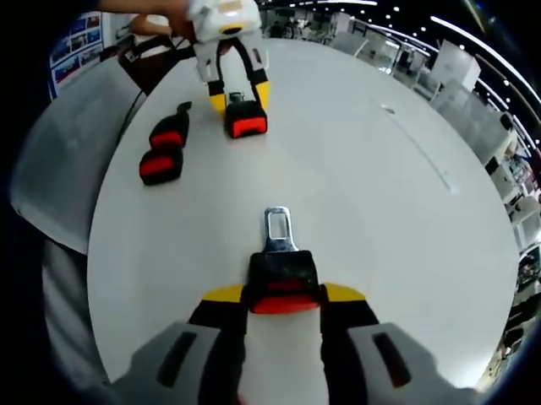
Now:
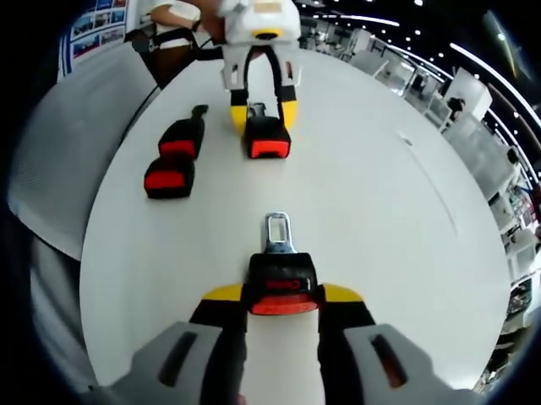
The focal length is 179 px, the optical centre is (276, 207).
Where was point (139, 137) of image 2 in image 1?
[132, 138]
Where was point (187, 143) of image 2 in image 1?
[174, 134]
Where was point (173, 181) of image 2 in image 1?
[164, 165]
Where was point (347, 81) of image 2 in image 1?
[327, 63]
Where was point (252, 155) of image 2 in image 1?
[234, 135]
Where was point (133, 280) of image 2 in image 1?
[134, 258]
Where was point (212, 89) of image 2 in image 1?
[194, 88]
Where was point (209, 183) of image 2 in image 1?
[196, 165]
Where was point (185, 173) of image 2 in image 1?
[174, 158]
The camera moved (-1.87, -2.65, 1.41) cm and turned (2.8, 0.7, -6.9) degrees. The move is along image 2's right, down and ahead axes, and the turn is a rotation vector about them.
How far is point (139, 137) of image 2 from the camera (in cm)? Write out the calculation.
Same point in image 1: (132, 138)
Lens distortion: too large to triangulate
Depth by eye ≈ 21.6 cm
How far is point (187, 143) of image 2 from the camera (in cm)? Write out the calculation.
Same point in image 1: (174, 134)
Lens distortion: too large to triangulate
Depth by eye ≈ 17.4 cm
